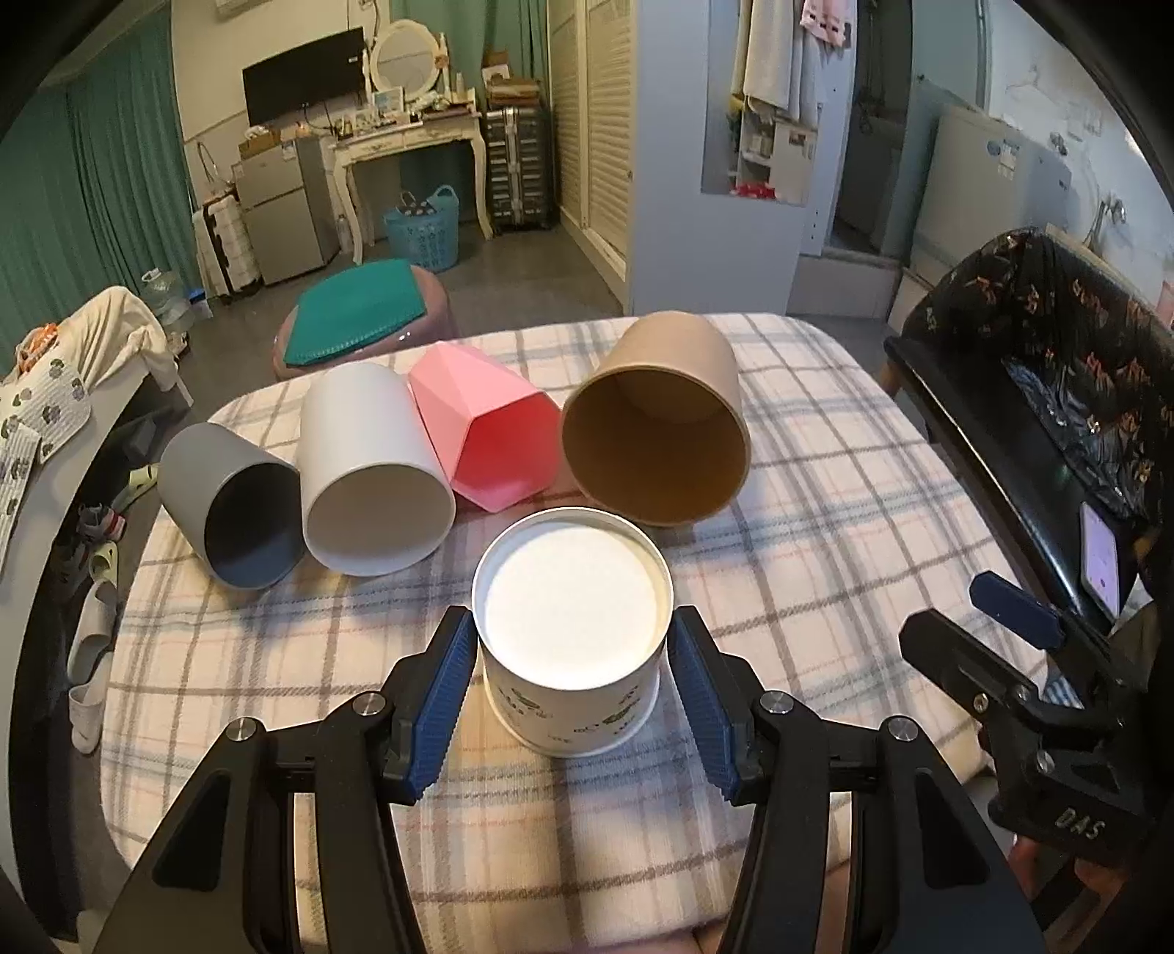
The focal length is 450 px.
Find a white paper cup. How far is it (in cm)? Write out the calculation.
Pixel: (572, 591)
Edge pixels: (482, 645), (669, 617)
Size in pixels = sqrt((669 - 482)^2 + (645 - 617)^2) = 189 px
Physical size: about 4.7 cm
Depth = focal length * physical size / size in pixels = 450 * 4.7 / 189 = 11.2 cm
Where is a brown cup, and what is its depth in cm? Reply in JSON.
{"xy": [654, 435], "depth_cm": 26.3}
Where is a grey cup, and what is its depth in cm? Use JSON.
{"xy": [254, 511], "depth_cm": 22.5}
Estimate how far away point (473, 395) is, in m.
0.201
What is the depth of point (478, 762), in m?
0.154
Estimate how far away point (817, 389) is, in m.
0.297
